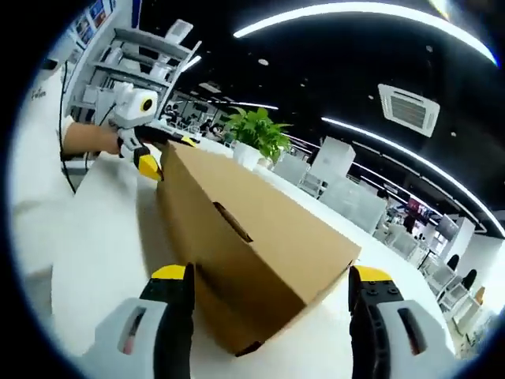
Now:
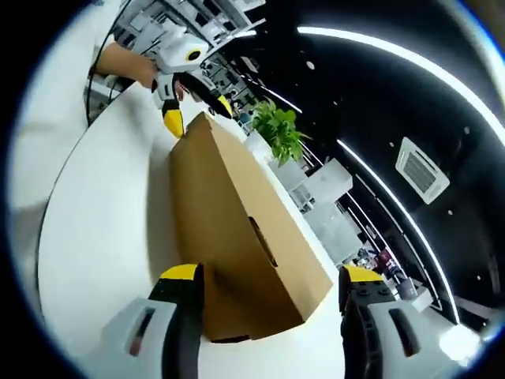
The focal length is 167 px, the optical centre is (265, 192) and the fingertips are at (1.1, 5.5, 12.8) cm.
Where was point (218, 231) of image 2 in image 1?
[199, 234]
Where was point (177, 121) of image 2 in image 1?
[151, 162]
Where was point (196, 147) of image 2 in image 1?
[171, 174]
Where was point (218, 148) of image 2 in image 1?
[185, 164]
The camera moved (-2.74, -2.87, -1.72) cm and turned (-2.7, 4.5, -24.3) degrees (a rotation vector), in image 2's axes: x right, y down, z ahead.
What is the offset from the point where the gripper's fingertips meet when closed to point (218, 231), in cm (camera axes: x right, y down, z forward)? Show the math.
Same point in image 1: (199, 234)
Lens distortion: too large to triangulate
Estimated depth ≈ 13.3 cm
Right of the camera ≈ -4.0 cm
Down from the camera ≈ 3.3 cm
Offset = (right, down, depth) − fingertips = (-4.0, 3.3, 13.3) − (1.1, 5.5, 12.8) = (-5.1, -2.2, 0.5) cm
Between the fingers? no
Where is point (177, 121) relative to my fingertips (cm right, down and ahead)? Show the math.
Same point in image 1: (151, 162)
Lens distortion: too large to triangulate
Estimated depth ≈ 19.8 cm
Right of the camera ≈ -12.5 cm
Down from the camera ≈ -10.1 cm
Offset = (right, down, depth) − fingertips = (-12.5, -10.1, 19.8) − (1.1, 5.5, 12.8) = (-13.6, -15.6, 7.0) cm
Between the fingers? no
